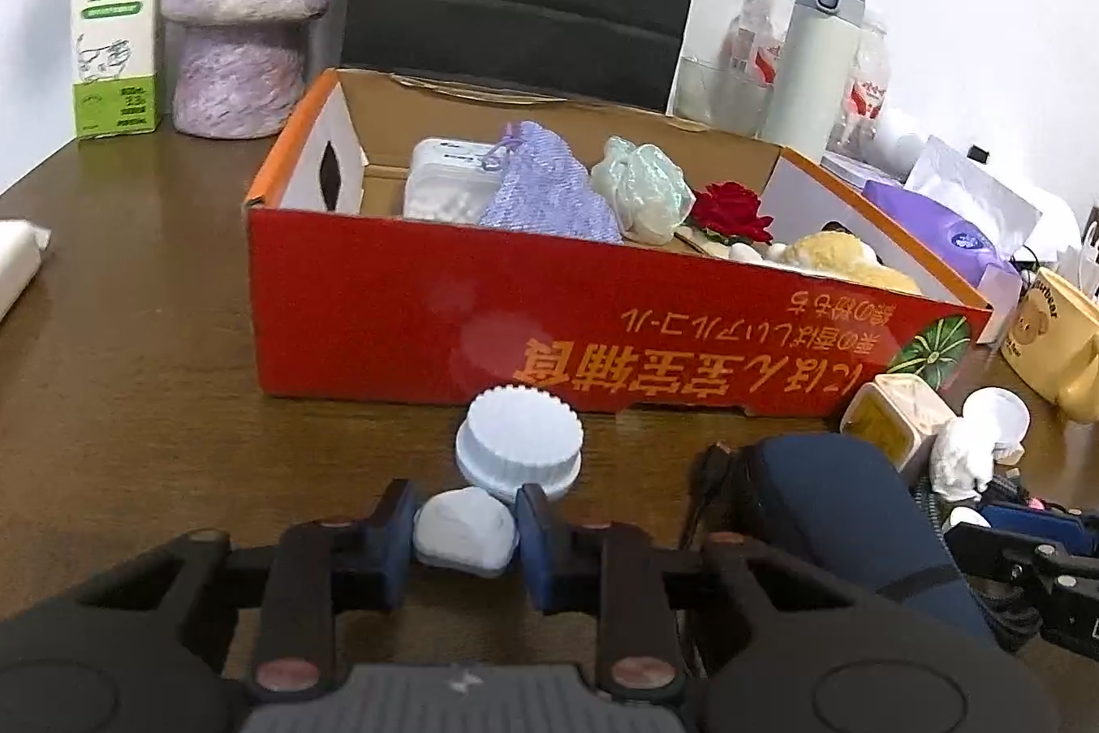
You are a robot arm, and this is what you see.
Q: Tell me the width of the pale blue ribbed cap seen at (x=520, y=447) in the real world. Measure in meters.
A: Close to 0.038 meters.
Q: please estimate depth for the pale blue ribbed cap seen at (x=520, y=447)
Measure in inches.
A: 6.9 inches or so.
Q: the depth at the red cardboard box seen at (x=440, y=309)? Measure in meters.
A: The depth is 0.176 meters.
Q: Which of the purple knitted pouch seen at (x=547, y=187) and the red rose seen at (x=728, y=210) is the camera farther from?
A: The red rose.
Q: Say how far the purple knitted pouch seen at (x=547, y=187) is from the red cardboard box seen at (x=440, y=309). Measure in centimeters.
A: The distance is about 12.8 centimeters.
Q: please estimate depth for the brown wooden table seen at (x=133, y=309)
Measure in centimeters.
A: Roughly 22.9 centimeters.
